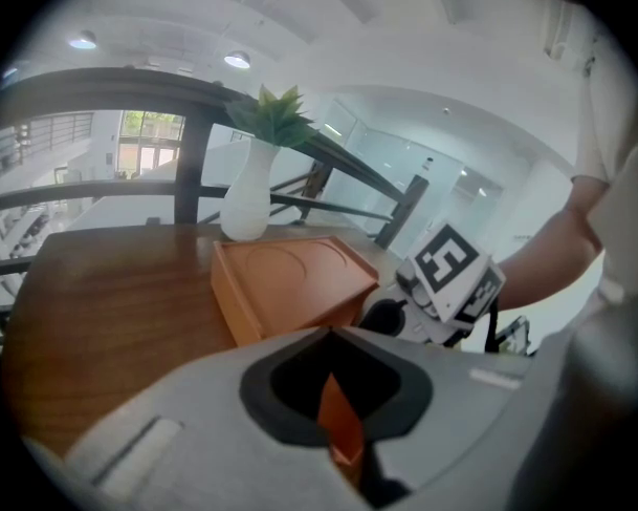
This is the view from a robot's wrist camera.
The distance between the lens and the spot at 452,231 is 123 mm.
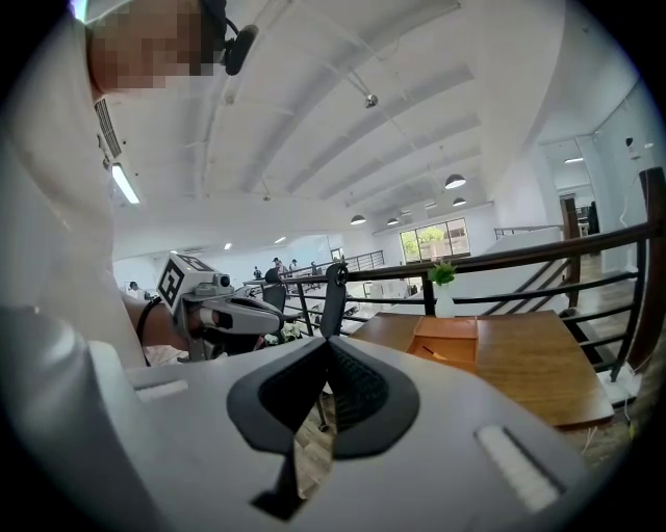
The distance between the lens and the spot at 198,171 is 2432 mm.
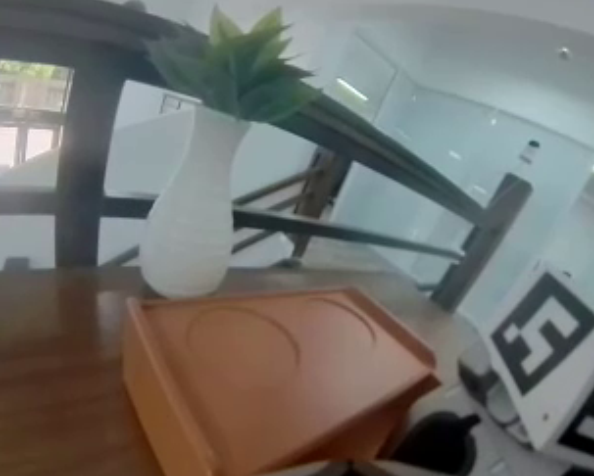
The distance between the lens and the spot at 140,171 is 1775 mm.
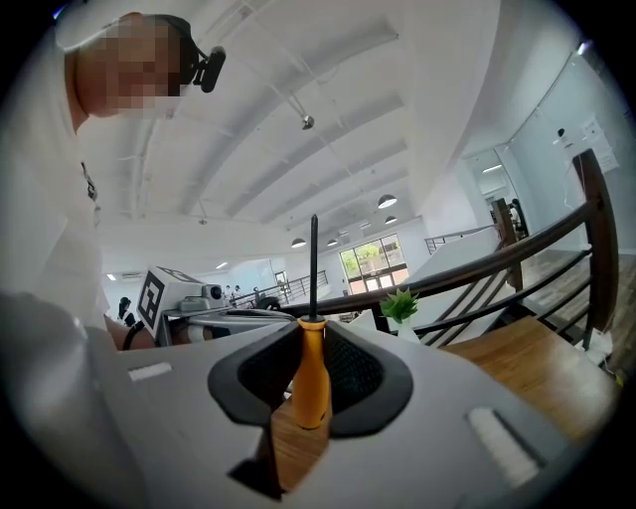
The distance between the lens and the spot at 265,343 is 74 mm.
